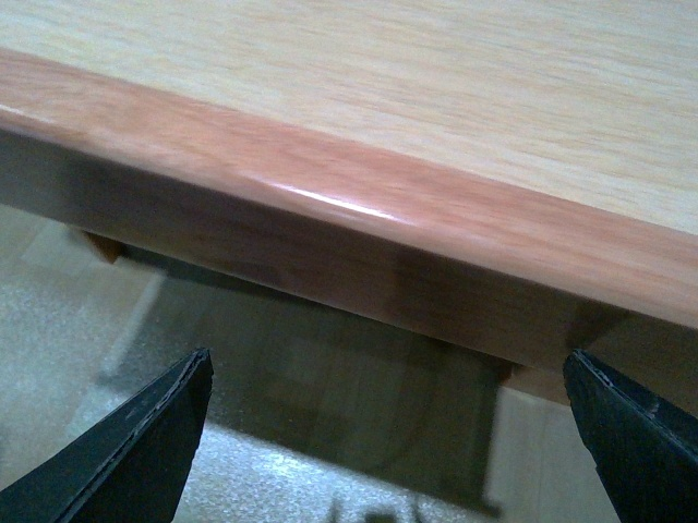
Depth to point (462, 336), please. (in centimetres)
11.2

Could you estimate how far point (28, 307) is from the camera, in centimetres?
74.5

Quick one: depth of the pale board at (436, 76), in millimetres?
129

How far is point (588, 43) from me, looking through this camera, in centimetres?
14.3

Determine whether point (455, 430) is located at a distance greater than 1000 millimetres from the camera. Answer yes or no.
No

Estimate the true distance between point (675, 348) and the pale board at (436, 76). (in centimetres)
9.4

